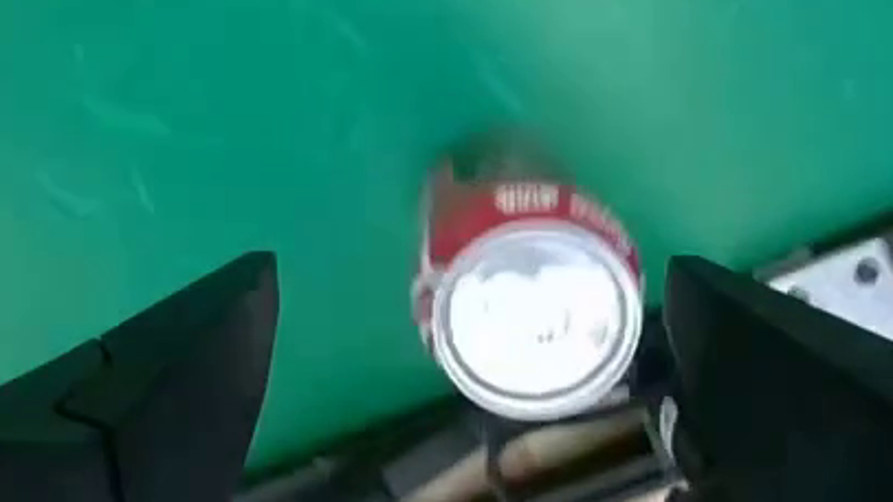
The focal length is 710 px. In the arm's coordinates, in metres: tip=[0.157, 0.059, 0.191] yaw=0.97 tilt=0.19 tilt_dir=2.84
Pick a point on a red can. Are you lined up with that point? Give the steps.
Red can: pixel (533, 302)
Spot straight below the gripper: (459, 124)
Offset right in the image ≈ 0.018 m
Offset up in the image ≈ -0.032 m
Image right, in the arm's axes = (cos(yaw), sin(yaw)) = (cos(0.97), sin(0.97)) = (0.565, 0.825)
Image up, in the arm's axes = (-sin(yaw), cos(yaw)) = (-0.825, 0.565)
Move = offset right * image right + offset up * image up = 0.018 * (0.565, 0.825) + (-0.032) * (-0.825, 0.565) = (0.037, -0.003) m
Target = tip + move = (0.157, 0.059) + (0.037, -0.003) = (0.194, 0.056) m
Distance to move = sqrt(0.037^2 + (-0.003)^2) = 0.037 m
Lined up (within 0.02 m)? 0.037 >= 0.02, so no
